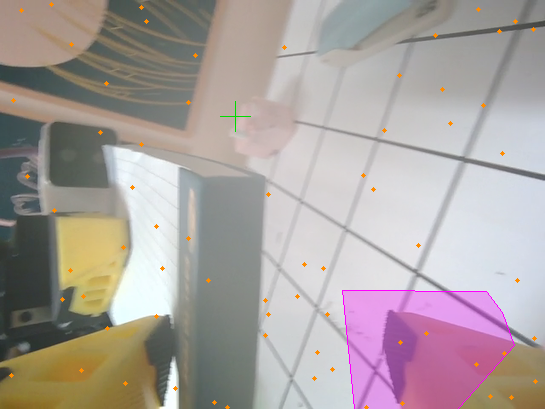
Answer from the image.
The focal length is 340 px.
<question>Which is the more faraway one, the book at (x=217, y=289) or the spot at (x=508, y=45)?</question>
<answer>The spot at (x=508, y=45)</answer>
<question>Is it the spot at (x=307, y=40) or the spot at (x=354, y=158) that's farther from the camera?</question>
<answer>The spot at (x=307, y=40)</answer>
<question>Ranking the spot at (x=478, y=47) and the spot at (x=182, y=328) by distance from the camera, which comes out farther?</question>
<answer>The spot at (x=478, y=47)</answer>
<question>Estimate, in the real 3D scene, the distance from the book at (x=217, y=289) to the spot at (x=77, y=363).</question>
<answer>Approx. 1.4in</answer>
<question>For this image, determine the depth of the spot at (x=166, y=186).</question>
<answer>Approx. 3.4in</answer>
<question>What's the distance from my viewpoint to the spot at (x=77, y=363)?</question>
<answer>Approx. 2.8in</answer>
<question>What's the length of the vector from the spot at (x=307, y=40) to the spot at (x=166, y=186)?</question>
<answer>Approx. 19.3in</answer>
